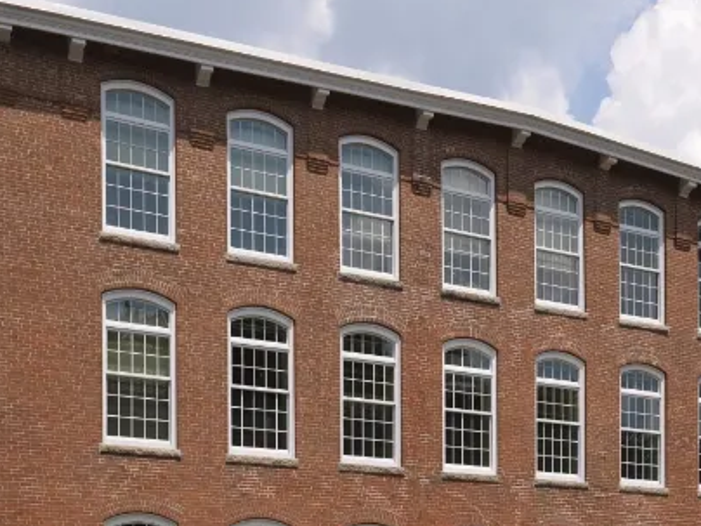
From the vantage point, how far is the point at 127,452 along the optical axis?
70.4 ft

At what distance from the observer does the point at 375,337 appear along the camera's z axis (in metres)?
24.5

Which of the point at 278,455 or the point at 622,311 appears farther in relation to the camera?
the point at 622,311

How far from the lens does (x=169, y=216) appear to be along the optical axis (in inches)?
891

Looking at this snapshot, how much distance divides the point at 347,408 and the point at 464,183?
16.6 feet

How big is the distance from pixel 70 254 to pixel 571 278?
1024 cm

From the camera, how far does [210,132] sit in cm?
2309

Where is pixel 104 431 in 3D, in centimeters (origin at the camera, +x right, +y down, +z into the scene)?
(-386, 266, 2147)

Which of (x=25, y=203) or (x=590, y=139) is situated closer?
(x=25, y=203)

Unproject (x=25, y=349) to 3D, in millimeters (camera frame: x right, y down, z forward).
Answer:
(-4990, 1347, 21119)

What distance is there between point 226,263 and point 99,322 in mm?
2435

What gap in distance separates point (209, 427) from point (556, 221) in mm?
8626

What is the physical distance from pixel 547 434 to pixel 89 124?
10.5 m

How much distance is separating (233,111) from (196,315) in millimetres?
3548

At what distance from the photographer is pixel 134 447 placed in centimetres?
2152

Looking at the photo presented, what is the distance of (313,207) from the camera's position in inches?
942

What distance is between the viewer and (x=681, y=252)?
92.4ft

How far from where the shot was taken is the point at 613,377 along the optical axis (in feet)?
88.1

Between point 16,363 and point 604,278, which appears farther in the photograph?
point 604,278

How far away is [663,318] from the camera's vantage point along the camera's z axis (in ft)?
91.1

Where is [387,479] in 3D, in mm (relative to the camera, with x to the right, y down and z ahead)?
(662, 3860, 23885)
